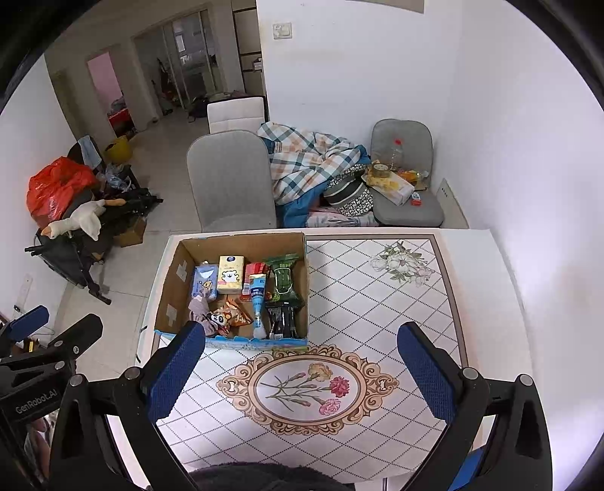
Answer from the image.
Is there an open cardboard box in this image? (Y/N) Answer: Y
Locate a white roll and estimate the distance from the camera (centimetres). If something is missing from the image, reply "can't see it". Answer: can't see it
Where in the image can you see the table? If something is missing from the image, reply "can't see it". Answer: x=377, y=302
